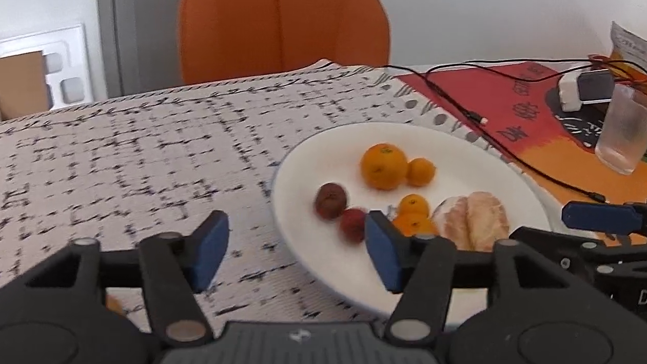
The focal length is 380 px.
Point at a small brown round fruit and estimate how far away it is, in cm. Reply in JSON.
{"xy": [332, 198], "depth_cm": 26.4}
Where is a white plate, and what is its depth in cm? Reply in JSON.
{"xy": [329, 154], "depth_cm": 30.5}
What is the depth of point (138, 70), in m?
1.55
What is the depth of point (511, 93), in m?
0.56
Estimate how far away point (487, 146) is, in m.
0.36
